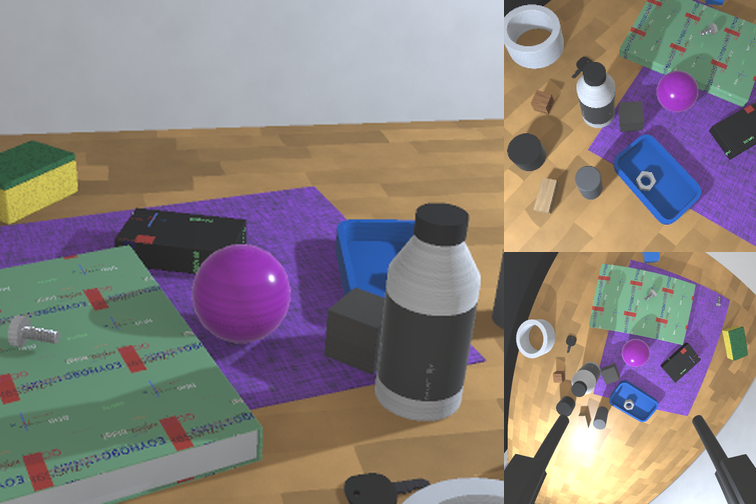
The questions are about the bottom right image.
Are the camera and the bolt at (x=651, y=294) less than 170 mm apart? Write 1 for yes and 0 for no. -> 0
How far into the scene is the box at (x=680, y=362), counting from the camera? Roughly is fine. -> 407 mm
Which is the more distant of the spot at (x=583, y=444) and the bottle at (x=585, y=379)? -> the spot at (x=583, y=444)
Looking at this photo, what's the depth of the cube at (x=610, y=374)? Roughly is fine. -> 400 mm
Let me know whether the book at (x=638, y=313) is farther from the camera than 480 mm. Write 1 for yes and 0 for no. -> 0
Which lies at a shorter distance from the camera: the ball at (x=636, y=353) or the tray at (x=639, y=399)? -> the ball
